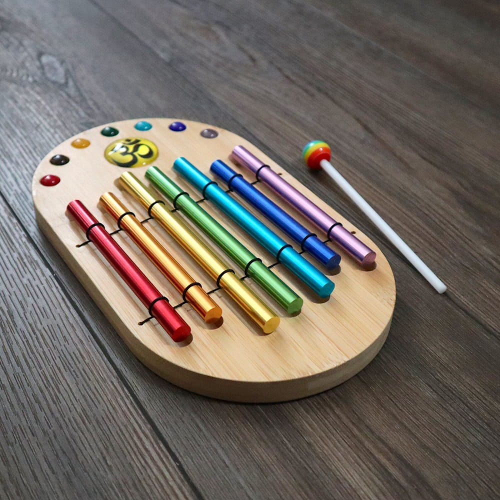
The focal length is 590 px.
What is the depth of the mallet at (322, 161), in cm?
68.2
